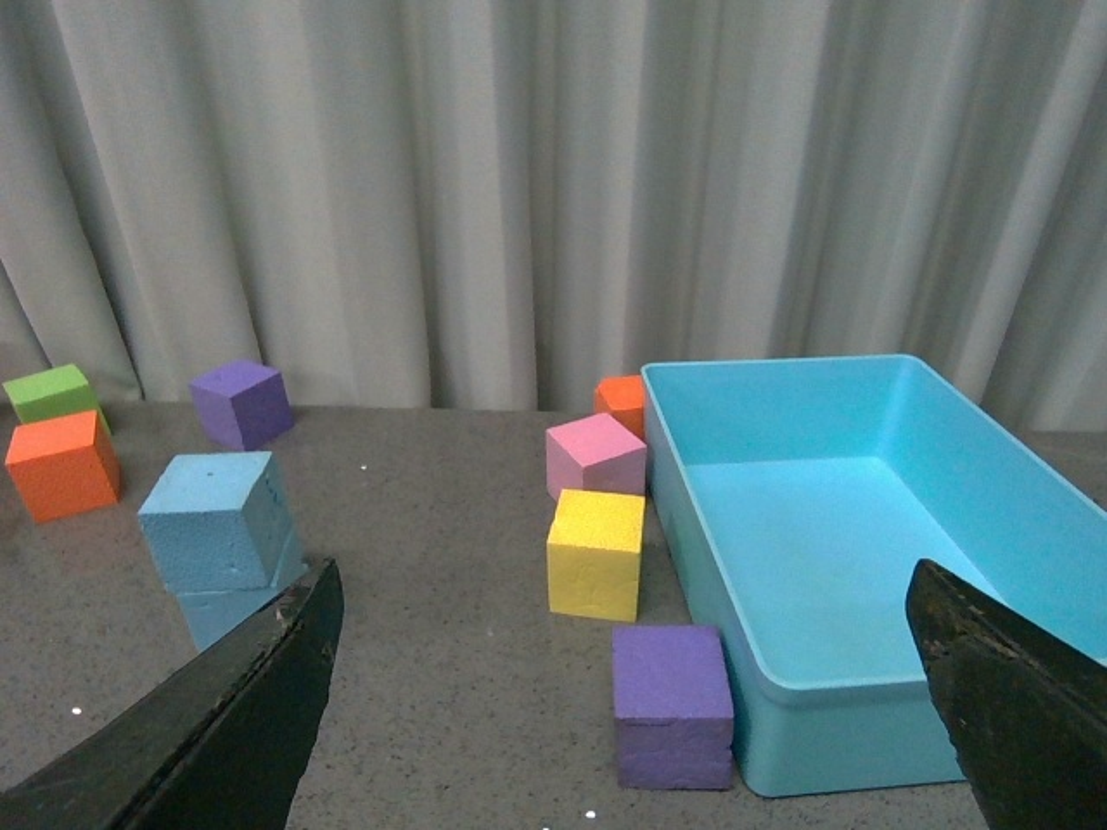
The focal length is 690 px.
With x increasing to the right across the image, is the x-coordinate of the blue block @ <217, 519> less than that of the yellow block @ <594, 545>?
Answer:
Yes.
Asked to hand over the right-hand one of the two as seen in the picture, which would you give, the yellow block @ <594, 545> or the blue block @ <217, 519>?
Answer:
The yellow block.
